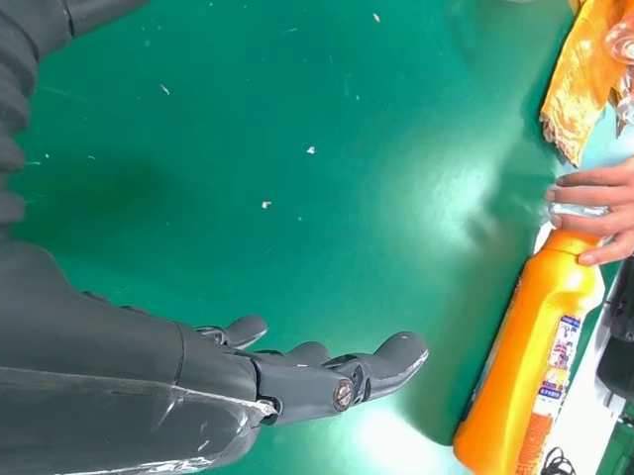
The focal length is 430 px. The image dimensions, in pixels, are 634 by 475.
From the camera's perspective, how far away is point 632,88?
491 millimetres

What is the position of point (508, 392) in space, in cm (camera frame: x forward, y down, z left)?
(40.3, 14.8, -18.2)

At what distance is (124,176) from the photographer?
7.02 inches

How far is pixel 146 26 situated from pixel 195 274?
4.36 inches

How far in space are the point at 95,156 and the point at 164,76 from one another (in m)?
0.04

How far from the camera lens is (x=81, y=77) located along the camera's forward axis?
0.526ft

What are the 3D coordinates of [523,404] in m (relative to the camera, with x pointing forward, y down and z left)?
(0.398, 0.158, -0.195)

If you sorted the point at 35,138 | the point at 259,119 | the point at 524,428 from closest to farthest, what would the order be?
the point at 35,138 < the point at 259,119 < the point at 524,428

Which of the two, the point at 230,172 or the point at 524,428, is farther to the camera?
the point at 524,428

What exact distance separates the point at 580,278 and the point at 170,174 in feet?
1.29

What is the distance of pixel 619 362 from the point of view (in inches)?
30.87

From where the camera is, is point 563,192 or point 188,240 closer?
point 188,240

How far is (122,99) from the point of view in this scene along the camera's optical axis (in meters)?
0.17

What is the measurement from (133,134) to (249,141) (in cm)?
5.6

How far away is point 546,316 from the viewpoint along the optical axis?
410 millimetres

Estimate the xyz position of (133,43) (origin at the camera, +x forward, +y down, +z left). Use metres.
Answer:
(0.169, -0.077, 0.073)

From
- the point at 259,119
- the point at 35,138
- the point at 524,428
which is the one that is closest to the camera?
the point at 35,138

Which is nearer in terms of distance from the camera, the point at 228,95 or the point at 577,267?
the point at 228,95

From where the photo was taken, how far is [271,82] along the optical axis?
214mm

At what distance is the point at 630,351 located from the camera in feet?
2.53

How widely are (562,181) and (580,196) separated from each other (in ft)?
0.11

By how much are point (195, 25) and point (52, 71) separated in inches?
2.41

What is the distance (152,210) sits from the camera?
189 millimetres
